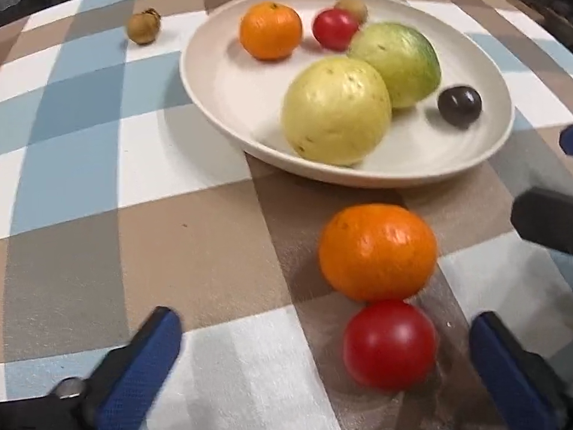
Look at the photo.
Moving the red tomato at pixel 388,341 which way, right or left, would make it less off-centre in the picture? Left.
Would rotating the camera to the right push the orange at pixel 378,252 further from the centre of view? No.
